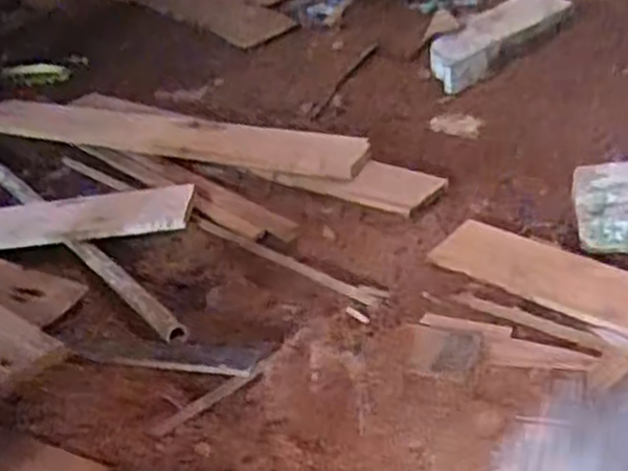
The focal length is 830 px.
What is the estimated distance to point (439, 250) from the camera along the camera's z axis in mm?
1068

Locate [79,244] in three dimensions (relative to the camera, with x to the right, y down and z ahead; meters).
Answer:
(-0.331, 0.012, 1.168)

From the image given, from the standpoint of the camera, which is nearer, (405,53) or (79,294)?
(79,294)

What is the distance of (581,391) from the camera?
85.0 centimetres

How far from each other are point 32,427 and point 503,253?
0.59 metres

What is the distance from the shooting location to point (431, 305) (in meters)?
0.98

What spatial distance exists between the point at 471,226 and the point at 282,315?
28.0cm

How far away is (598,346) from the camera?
2.914 feet

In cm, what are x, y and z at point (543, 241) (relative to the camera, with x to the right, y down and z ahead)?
(29.5, 0.7, 106.0)

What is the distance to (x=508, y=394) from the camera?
85.2 cm

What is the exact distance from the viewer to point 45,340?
891mm

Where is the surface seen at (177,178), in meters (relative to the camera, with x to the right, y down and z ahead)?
(-0.218, -0.091, 1.326)

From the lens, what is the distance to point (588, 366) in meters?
0.85

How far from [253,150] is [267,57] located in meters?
0.54

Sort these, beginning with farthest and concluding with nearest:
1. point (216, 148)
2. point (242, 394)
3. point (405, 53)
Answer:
point (405, 53) → point (216, 148) → point (242, 394)

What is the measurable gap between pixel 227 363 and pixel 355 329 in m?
0.16

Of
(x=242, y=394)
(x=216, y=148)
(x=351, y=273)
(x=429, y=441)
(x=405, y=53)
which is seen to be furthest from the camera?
(x=405, y=53)

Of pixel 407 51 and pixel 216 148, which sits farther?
pixel 407 51

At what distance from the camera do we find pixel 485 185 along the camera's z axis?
3.799 feet

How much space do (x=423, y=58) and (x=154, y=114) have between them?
50.4 cm

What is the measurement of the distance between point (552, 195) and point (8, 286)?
0.74 meters

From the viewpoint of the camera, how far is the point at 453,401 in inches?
33.78

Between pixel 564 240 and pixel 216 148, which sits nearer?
pixel 564 240
